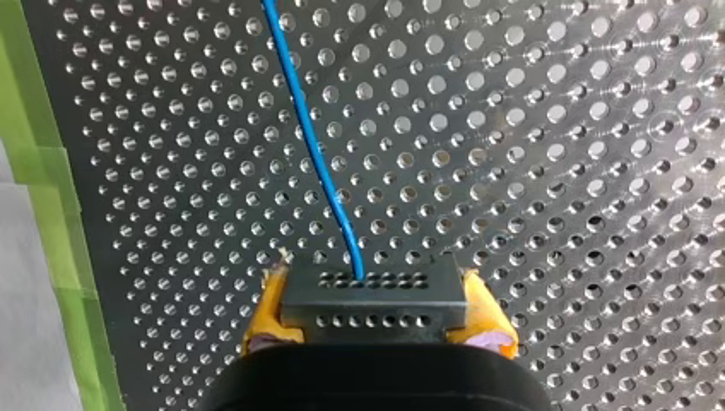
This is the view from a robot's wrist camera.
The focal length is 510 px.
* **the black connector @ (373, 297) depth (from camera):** 113 mm
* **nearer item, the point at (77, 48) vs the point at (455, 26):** the point at (455, 26)
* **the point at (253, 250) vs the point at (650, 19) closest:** the point at (650, 19)
